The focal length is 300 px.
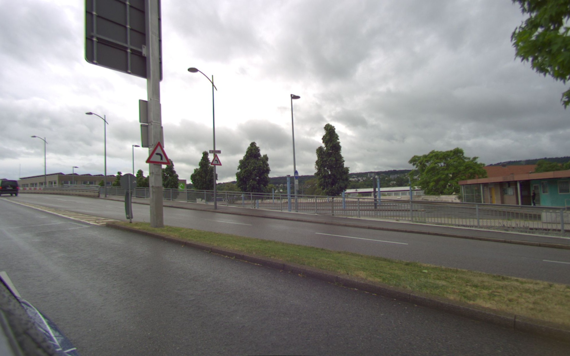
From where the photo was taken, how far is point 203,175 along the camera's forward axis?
24.1 meters

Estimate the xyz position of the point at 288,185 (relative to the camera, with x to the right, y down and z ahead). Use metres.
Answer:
(0.93, 0.94, 34.53)

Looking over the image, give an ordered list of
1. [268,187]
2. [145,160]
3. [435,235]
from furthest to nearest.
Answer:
[268,187], [435,235], [145,160]

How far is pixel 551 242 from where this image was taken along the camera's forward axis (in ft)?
30.5

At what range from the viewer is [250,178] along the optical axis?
2005 cm

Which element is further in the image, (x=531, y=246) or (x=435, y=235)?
(x=435, y=235)

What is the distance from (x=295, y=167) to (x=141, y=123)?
36.4 feet

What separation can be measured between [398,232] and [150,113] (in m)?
9.67

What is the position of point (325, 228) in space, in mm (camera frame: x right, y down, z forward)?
(1841, 2033, 12090)

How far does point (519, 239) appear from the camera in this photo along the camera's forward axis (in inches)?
386

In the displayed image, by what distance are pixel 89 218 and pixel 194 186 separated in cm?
1041

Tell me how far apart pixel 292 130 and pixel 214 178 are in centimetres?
855

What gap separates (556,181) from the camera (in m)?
26.2

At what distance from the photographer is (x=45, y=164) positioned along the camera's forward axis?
47.0 m

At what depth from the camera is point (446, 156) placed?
1880 inches

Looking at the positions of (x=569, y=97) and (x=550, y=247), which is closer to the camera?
(x=569, y=97)

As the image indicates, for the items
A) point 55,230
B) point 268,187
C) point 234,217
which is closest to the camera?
point 55,230

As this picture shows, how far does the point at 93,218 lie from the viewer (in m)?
13.5

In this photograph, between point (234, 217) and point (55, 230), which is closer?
point (55, 230)

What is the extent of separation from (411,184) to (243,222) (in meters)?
50.1

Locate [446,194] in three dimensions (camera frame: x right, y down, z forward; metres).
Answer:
(26.09, 2.68, 46.68)

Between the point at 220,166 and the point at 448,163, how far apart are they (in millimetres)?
41604

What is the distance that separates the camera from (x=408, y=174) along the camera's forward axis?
52.1 meters
